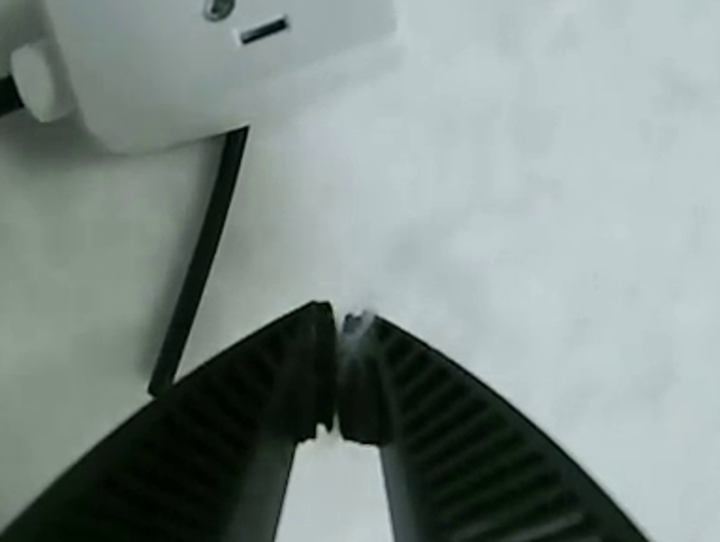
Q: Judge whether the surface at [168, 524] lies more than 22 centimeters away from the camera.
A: No.
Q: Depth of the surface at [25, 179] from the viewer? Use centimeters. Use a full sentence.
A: From the viewpoint of this photo, the surface at [25, 179] is 13.3 centimeters away.
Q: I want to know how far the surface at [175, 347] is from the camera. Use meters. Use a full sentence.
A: The surface at [175, 347] lies at roughly 0.138 meters from the camera.
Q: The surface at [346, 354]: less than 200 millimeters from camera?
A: Yes.
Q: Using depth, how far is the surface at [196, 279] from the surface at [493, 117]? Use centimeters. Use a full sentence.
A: The direct distance between the surface at [196, 279] and the surface at [493, 117] works out to 5.7 centimeters.
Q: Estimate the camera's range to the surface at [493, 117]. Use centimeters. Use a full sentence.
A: The distance from the camera to the surface at [493, 117] is 14.6 centimeters.
